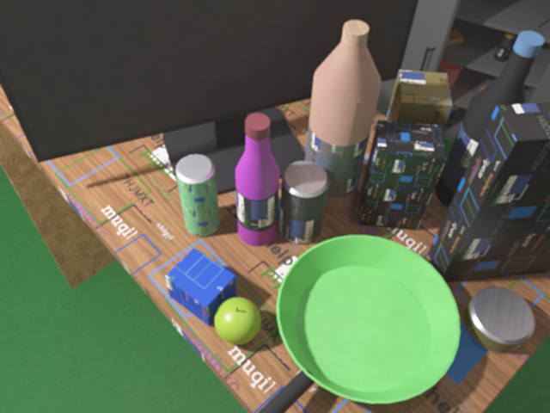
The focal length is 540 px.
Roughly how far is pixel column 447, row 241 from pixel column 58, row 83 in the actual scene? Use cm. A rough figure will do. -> 56 centimetres
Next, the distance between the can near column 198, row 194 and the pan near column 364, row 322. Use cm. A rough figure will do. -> 29 centimetres
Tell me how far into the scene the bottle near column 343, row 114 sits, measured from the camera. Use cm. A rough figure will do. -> 69 centimetres
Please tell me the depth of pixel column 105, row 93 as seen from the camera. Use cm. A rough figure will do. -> 75 centimetres
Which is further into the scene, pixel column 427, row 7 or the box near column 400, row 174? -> pixel column 427, row 7
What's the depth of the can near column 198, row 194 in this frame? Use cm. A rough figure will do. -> 74 centimetres
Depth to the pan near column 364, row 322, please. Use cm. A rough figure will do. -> 75 centimetres
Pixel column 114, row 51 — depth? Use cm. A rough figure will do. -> 70 centimetres
